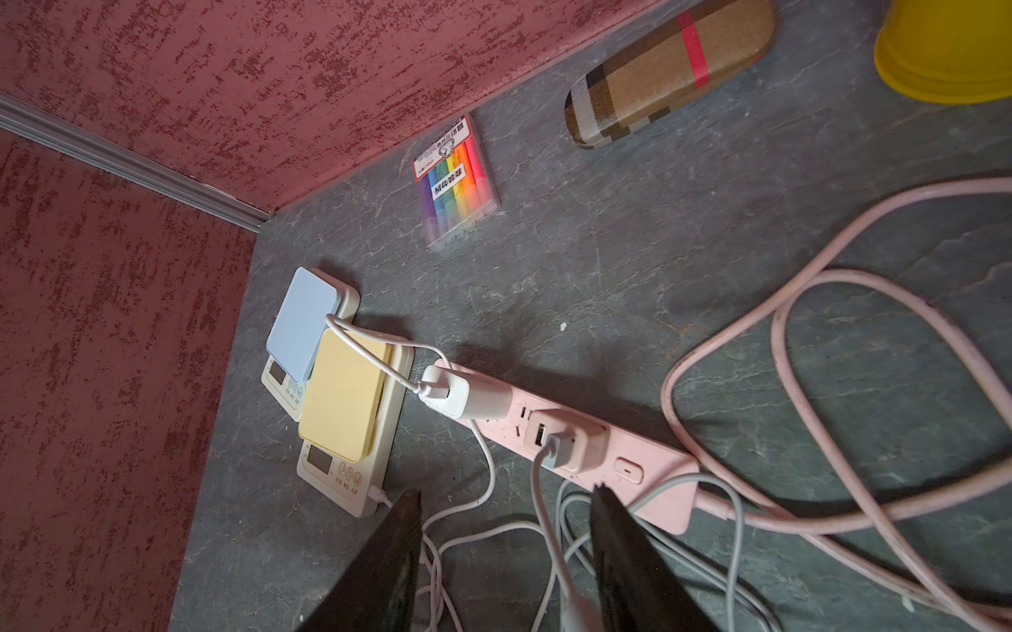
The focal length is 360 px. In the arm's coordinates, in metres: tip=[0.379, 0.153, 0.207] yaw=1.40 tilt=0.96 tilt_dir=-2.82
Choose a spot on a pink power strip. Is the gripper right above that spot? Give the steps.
Pink power strip: pixel (646, 464)
Spot straight below the gripper: (648, 475)
Gap right in the image ≈ -0.001 m
Gap up in the image ≈ 0.005 m
Image right, in the arm's axes = (cos(yaw), sin(yaw)) = (cos(1.40), sin(1.40)) = (0.170, 0.985)
Image up, in the arm's axes = (-sin(yaw), cos(yaw)) = (-0.985, 0.170)
Move = gap right × image right + gap up × image up = -0.001 × (0.170, 0.985) + 0.005 × (-0.985, 0.170) = (-0.005, 0.000) m
Goal = tip + move = (0.379, 0.153) + (-0.005, 0.000) = (0.374, 0.153) m
Length of the move = √((-0.005)² + 0.000²) = 0.005 m
Lined up (within 0.02 m)? 0.005 < 0.02, so yes
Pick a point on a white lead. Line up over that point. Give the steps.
White lead: pixel (379, 496)
Spot straight below the gripper: (648, 475)
Gap right in the image ≈ -0.261 m
Gap up in the image ≈ -0.030 m
Image right, in the arm's axes = (cos(yaw), sin(yaw)) = (cos(1.40), sin(1.40)) = (0.170, 0.985)
Image up, in the arm's axes = (-sin(yaw), cos(yaw)) = (-0.985, 0.170)
Move = gap right × image right + gap up × image up = -0.261 × (0.170, 0.985) + (-0.030) × (-0.985, 0.170) = (-0.015, -0.262) m
Goal = tip + move = (0.379, 0.153) + (-0.015, -0.262) = (0.364, -0.109) m
Length of the move = √((-0.015)² + (-0.262)²) = 0.262 m
Lined up before the move (within 0.02 m)? 0.262 ≥ 0.02, so no
